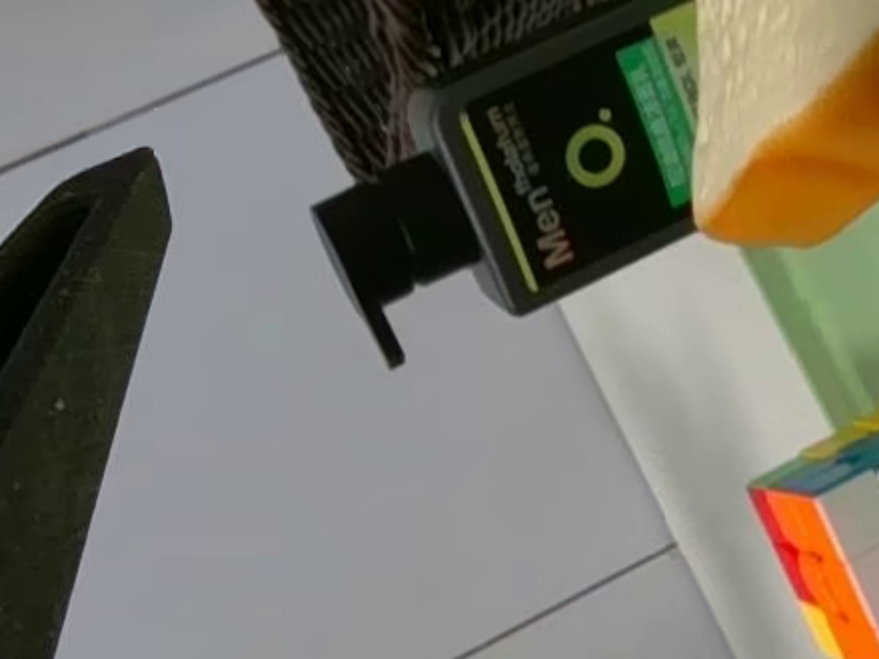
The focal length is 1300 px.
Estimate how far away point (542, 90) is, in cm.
32.3
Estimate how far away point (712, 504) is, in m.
0.691
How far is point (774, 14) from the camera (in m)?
0.166
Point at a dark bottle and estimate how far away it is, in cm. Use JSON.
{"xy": [532, 198], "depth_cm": 32.6}
